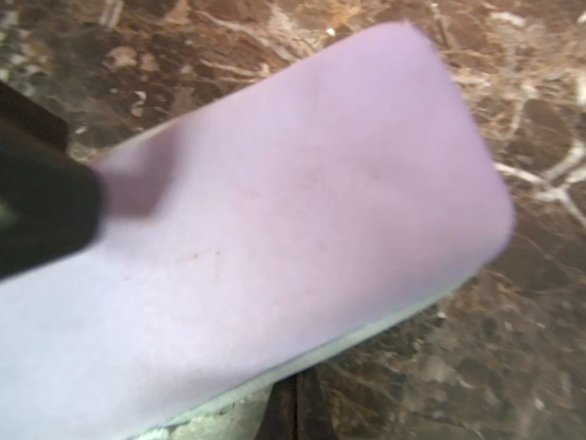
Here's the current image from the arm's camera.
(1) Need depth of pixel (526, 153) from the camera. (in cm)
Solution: 11.5
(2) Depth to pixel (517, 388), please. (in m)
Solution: 0.102
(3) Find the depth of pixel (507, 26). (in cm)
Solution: 12.4
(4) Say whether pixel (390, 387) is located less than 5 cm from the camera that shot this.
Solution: no
